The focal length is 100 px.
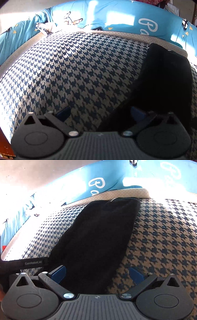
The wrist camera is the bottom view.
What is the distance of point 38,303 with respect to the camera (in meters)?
0.041

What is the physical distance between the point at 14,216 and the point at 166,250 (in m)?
0.814

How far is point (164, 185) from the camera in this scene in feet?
0.845

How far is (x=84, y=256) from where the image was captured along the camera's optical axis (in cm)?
21.5

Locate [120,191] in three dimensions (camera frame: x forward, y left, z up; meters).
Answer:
(0.343, -0.084, 0.188)

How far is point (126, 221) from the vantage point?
8.83 inches

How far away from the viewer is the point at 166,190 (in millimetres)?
257

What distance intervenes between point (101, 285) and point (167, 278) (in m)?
0.125

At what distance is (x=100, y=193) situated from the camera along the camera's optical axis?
15.15 inches

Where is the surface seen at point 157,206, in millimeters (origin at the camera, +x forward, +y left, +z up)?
(255, -183, 106)

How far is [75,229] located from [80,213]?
0.060 meters

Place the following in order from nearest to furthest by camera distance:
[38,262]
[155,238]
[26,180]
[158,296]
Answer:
[158,296] < [38,262] < [155,238] < [26,180]

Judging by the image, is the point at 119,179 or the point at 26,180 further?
the point at 26,180

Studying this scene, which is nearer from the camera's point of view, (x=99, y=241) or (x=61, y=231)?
(x=99, y=241)

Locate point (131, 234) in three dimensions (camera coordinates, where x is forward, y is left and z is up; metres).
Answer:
(0.215, -0.074, 0.013)

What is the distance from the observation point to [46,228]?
41.7 cm

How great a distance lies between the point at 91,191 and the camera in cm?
39.4

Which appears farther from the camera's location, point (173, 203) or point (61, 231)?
point (61, 231)

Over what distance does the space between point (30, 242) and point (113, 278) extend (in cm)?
42.5

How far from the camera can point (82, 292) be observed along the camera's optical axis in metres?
0.169

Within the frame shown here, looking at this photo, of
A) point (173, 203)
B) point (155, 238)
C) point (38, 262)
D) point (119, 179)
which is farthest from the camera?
point (119, 179)

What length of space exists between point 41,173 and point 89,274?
3.204 feet

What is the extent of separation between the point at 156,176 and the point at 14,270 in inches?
18.73
